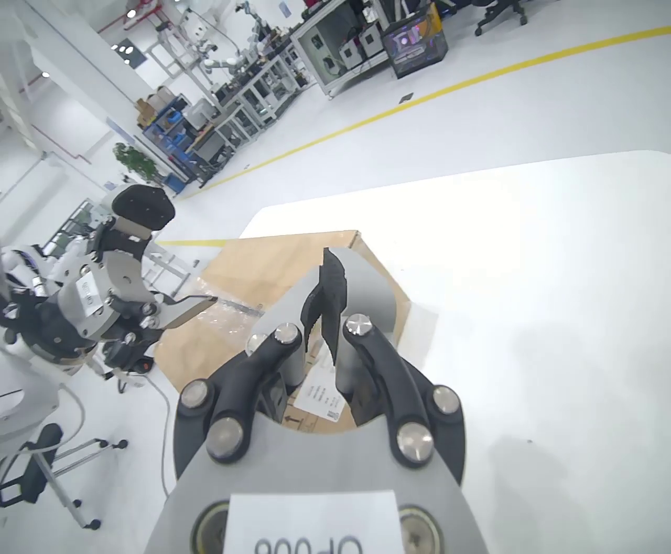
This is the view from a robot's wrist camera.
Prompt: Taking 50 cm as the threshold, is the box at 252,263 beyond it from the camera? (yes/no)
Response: no

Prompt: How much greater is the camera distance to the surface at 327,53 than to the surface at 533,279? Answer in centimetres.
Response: 273 cm, approximately.

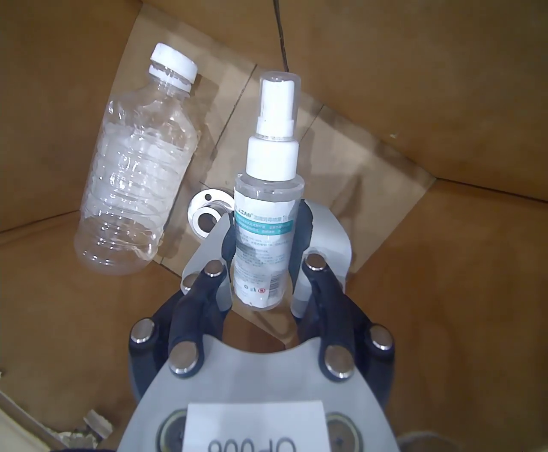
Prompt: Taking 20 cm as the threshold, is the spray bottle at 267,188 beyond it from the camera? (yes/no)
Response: no

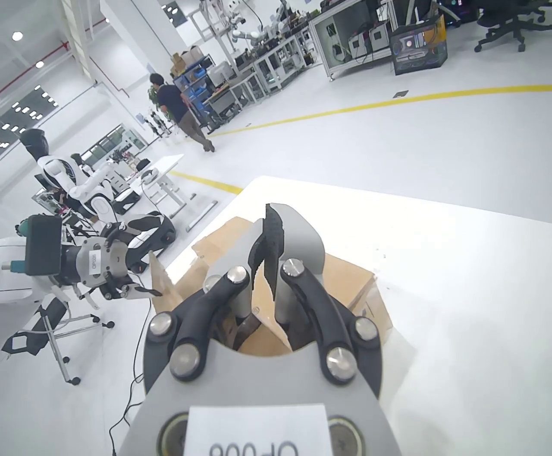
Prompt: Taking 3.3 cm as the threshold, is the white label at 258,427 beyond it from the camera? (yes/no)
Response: yes

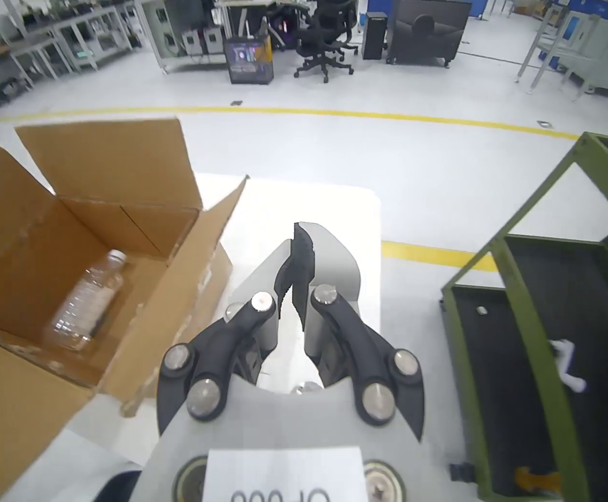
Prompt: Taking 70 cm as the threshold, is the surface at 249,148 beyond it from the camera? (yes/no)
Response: yes

